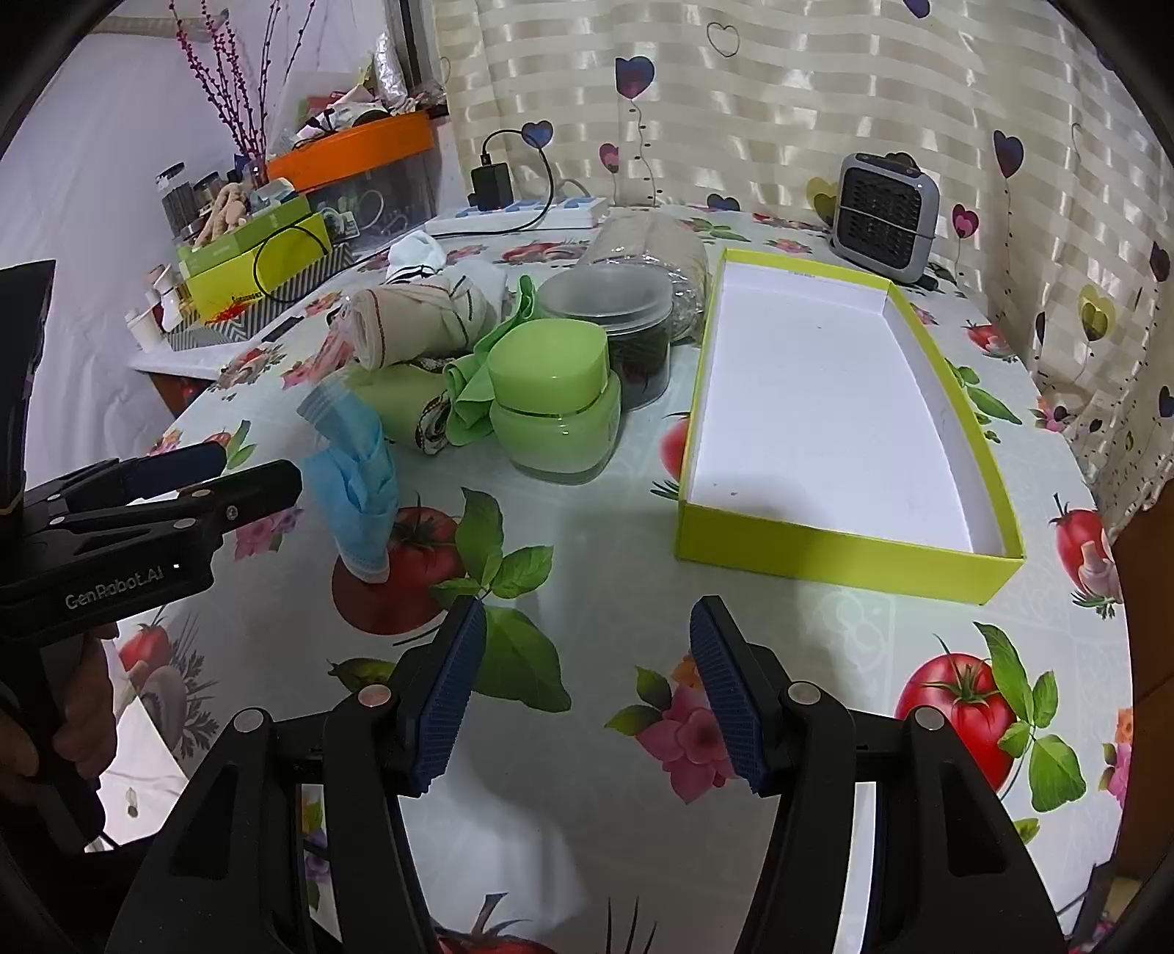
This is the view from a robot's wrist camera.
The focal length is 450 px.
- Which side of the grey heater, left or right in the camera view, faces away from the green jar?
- Right
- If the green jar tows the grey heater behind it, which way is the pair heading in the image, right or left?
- Left
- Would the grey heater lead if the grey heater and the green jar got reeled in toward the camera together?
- No
